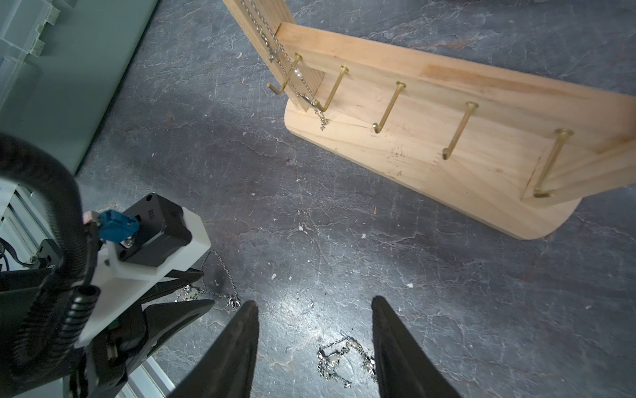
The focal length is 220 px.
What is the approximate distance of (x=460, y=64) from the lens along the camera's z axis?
120 millimetres

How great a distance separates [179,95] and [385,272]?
0.370m

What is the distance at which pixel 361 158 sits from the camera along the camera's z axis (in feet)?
0.719

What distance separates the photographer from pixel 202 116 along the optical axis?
0.316 meters

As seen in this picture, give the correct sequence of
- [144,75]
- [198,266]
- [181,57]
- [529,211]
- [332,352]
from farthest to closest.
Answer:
[144,75] → [181,57] → [198,266] → [332,352] → [529,211]

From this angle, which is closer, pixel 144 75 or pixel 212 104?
pixel 212 104

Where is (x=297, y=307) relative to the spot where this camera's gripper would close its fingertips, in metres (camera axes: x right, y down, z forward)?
(-0.015, 0.055, 0.125)

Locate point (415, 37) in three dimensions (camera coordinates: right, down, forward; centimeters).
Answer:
(10.7, -14.9, 23.0)

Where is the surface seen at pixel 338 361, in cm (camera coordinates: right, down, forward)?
(2.3, 14.0, 19.8)

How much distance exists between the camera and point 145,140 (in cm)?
35.3

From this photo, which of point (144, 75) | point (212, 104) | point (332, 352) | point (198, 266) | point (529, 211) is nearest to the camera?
point (529, 211)

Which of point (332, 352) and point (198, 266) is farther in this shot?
point (198, 266)

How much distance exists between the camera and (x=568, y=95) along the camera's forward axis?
0.335ft

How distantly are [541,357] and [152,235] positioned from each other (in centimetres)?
27.4

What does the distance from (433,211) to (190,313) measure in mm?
241

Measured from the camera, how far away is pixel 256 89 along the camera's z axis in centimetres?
29.1

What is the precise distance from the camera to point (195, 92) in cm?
33.2

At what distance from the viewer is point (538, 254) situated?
0.166 m

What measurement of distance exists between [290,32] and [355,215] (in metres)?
0.153

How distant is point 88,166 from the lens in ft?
1.305

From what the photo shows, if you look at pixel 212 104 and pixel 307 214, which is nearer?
pixel 307 214

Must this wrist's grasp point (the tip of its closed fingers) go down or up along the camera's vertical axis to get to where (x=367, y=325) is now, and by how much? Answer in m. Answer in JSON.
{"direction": "down", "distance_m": 0.058}

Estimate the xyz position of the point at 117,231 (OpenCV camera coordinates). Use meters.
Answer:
(-0.118, 0.022, 0.135)

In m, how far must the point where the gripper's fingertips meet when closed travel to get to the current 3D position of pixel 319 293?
0.127

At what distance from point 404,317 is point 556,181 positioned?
0.446 feet

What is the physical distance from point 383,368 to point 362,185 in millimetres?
157

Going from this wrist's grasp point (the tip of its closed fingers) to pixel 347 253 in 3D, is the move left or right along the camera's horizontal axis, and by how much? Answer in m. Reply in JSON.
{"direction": "right", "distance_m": 0.033}
